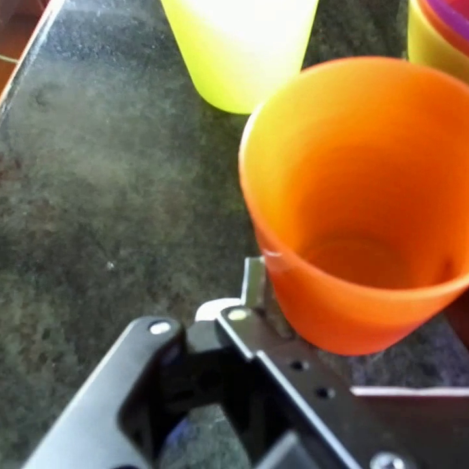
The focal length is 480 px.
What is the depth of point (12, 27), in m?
0.566
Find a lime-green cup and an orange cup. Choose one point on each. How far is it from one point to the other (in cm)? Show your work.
Lime-green cup: pixel (240, 36), depth ~ 19.3 cm
Orange cup: pixel (385, 176), depth ~ 17.4 cm
Gap in the image plane ~ 8.0 cm
Depth gap = 19.3 - 17.4 = 1.9 cm
Total distance = sqrt(gap in the image plane**2 + depth gap**2) = sqrt(8.0**2 + 1.9**2) = 8.2 cm
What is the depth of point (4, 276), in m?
0.212
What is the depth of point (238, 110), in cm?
24.5
